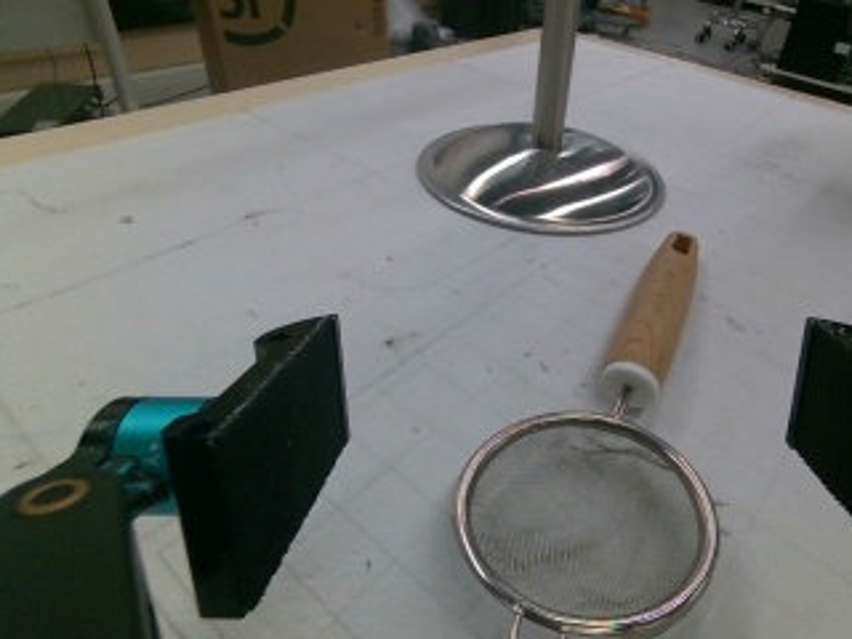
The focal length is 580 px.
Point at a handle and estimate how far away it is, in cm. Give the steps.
Position in the image: (645, 339)
Endpoints: (626, 306), (681, 328)
Size in the image = √((681 - 626)² + (328 - 306)²) = 59 px
Actual size ≈ 2.2 cm
Depth = focal length · actual size / size in the image = 580 · 2.2 / 59 = 21.6 cm
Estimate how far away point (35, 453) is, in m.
0.17
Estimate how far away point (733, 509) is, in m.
0.18
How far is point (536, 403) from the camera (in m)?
0.20
